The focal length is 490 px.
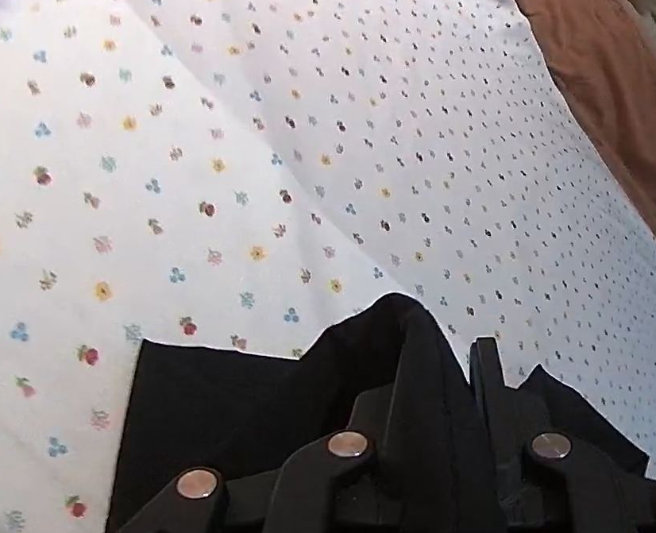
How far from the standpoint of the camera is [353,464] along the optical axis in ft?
0.260

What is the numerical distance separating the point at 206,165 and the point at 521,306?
10.56 inches

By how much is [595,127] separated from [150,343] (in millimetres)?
711

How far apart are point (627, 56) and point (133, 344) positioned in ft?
2.526

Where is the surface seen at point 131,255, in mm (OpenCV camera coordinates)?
(-82, -3, 192)

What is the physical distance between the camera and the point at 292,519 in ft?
0.221

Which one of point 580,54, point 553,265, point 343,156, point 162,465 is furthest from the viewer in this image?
point 580,54

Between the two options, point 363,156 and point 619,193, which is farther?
point 619,193

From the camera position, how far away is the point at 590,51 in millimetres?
596

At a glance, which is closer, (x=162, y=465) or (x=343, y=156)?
(x=162, y=465)

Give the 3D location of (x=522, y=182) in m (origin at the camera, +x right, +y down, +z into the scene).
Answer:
(0.190, -0.083, 0.449)

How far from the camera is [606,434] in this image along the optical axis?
34.3cm

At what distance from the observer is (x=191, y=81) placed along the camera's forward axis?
0.240 metres

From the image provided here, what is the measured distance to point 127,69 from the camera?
216 mm

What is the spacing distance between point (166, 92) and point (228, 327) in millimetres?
120

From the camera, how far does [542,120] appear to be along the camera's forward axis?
1.783 ft

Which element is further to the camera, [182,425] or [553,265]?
[553,265]

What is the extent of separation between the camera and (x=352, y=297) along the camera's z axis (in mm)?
259

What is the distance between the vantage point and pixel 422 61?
41.3 centimetres

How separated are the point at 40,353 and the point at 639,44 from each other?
2.754 feet

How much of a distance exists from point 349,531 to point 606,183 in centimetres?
69.3

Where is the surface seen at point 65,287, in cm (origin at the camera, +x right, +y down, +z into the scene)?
(-10.3, 1.0, 16.9)

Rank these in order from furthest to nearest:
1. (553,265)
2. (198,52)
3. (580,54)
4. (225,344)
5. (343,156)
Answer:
1. (580,54)
2. (553,265)
3. (343,156)
4. (198,52)
5. (225,344)
